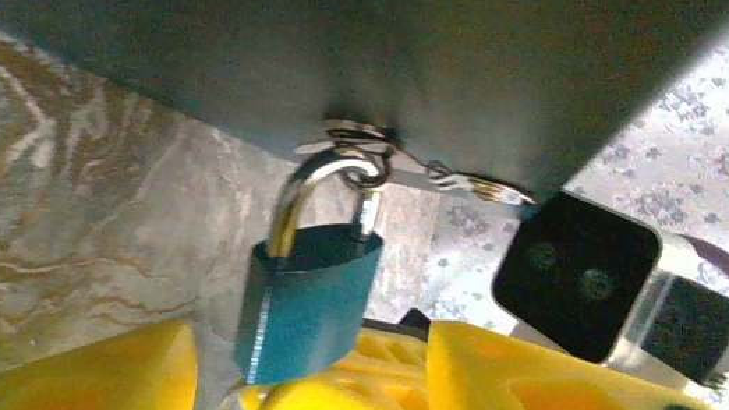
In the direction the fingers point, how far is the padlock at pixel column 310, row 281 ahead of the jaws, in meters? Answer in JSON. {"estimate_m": 0.005}
